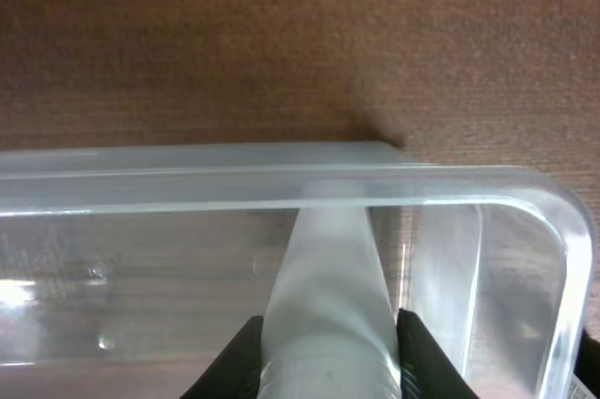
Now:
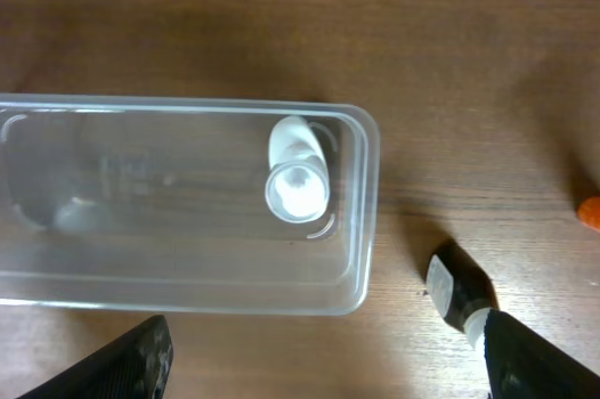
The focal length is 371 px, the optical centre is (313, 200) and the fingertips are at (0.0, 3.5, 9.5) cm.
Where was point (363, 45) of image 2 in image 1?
[438, 8]
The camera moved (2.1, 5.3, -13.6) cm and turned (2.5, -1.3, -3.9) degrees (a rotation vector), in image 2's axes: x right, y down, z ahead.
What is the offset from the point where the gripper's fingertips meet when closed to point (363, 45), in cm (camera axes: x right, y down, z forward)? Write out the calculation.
In image 1: (438, 8)
Lens distortion: small
Corrected for the turn = (438, 8) rotated by (-2.5, 1.3, 3.9) degrees = (457, 36)
Disparity in x = 457 - 363 = 94 px
Pixels from centre = 457 - 313 = 144 px
Depth = (focal length * move right - pixels from centre * move ahead) / disparity = (371 * 2.1 - 144 * (-13.6)) / 94 = (779.1 - (-1958.4)) / 94 = 2737.5 / 94 = 29.1 cm
Right of the camera = (x - centre x) * depth / focal length = (363 - 313) * 29.1 / 371 = 3.9 cm
Down from the camera = (y - centre y) * depth / focal length = (45 - 200) * 29.1 / 371 = -12.2 cm
Offset = (right, down, depth) - fingertips = (3.9, -12.2, 29.1) - (0.0, 3.5, 9.5) = (3.9, -15.7, 19.6) cm
If I closed now, would that point be between the fingertips? no
